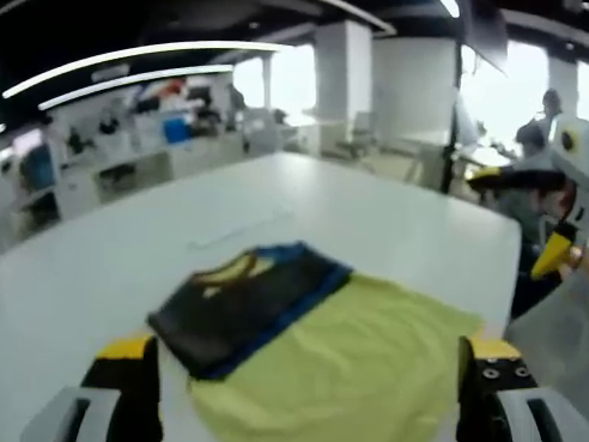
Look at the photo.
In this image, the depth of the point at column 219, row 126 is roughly 2.55 m.
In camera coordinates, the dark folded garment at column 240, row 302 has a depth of 0.38 m.
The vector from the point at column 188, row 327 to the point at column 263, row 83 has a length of 5.72 m.
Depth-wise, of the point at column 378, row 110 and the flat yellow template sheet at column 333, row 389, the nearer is the flat yellow template sheet at column 333, row 389.
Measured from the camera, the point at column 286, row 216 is 0.66 m away.
